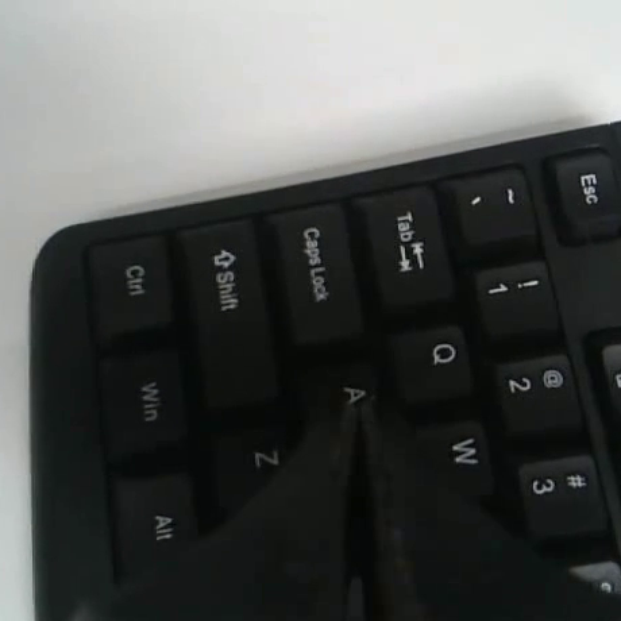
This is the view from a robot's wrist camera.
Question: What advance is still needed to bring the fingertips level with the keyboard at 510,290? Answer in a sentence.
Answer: The fingertips would draw level with the keyboard at 510,290 after a forward move of 2.1 cm.

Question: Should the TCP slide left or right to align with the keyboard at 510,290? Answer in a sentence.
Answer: Relative to my fingers, the keyboard at 510,290 is on my right.

